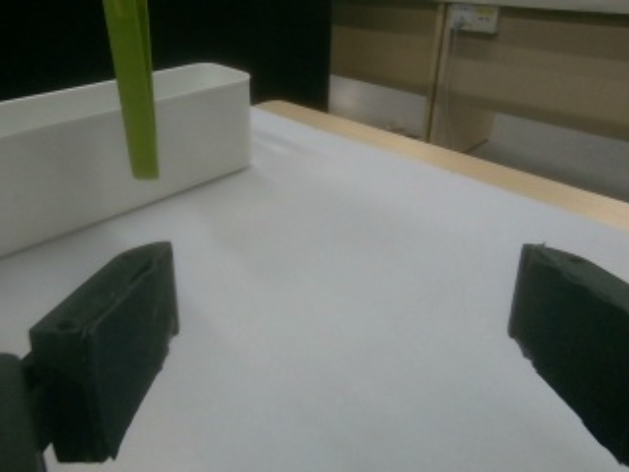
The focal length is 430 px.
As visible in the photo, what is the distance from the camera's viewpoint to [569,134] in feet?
7.720

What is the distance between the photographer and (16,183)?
1.027ft

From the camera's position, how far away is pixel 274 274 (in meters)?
0.315

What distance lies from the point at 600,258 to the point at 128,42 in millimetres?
346

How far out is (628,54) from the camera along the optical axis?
1306 millimetres

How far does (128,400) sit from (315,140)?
18.75 inches

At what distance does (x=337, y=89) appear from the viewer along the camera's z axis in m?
2.327

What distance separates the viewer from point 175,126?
38.0cm

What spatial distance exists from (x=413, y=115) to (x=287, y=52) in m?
1.139

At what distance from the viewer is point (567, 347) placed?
0.082 meters

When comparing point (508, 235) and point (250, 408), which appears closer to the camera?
point (250, 408)

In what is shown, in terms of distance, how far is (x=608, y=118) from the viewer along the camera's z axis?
1.419 meters

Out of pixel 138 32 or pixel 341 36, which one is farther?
pixel 341 36

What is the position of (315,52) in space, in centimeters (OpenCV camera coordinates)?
(0.2, -55.9, 129.8)

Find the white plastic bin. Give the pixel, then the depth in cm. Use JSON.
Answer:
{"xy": [65, 158], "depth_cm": 32.9}

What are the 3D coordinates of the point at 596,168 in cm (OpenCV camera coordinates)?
(131.8, -31.8, 202.0)

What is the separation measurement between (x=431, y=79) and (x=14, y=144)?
1717mm

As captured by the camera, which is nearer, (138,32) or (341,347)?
(138,32)
